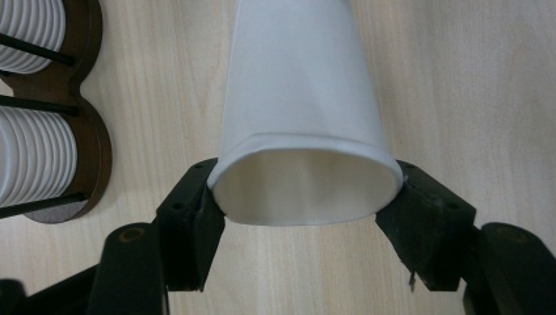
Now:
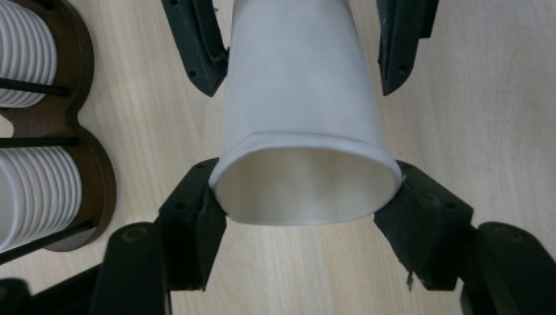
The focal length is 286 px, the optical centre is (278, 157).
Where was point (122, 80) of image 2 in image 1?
[129, 54]
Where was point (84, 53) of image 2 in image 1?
[93, 24]
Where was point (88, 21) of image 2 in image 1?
out of view
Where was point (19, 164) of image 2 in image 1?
[16, 125]
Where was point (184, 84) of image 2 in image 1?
[190, 62]
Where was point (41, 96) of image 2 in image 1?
[46, 62]
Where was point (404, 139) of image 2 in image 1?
[405, 129]
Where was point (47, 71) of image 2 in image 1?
[55, 37]
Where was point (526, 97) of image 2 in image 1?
[526, 94]
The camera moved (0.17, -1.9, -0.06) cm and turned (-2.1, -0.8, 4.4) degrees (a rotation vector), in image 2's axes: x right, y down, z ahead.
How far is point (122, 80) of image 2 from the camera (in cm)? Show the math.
Match in image 1: (129, 54)
Lens distortion: small
Corrected for the turn = (129, 54) rotated by (2.1, 0.8, -4.4) degrees = (124, 55)
Parallax in y = 55 - 80 = -25 px
Pixels from centre = 55 - 157 = -102 px
Depth = (focal length · move down - pixels from centre · move ahead) / parallax = (286 · (-1.9) - (-102) · (-0.06)) / (-25) = (-543.4 - 6.12) / (-25) = -549.52 / (-25) = 22.0 cm
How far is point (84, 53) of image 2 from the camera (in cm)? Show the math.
Match in image 1: (93, 24)
Lens distortion: small
Corrected for the turn = (93, 24) rotated by (2.1, 0.8, -4.4) degrees = (85, 27)
Parallax in y = 27 - 53 = -26 px
Pixels from centre = 27 - 157 = -130 px
Depth = (focal length · move down - pixels from centre · move ahead) / parallax = (286 · (-1.9) - (-130) · (-0.06)) / (-26) = (-543.4 - 7.8) / (-26) = -551.2 / (-26) = 21.2 cm
